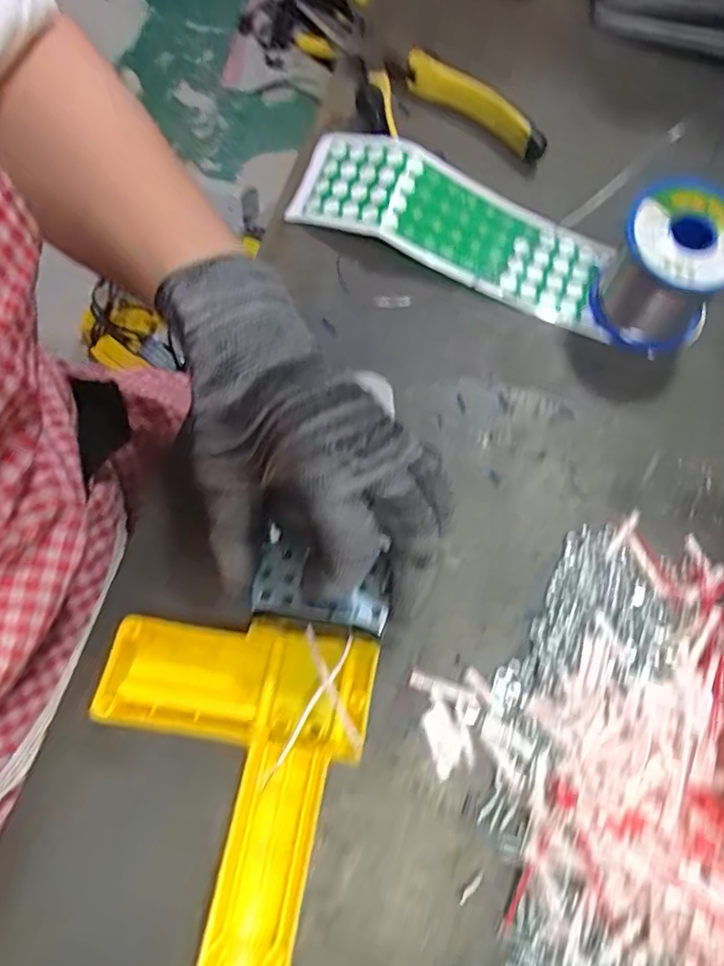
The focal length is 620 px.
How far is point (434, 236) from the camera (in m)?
0.355
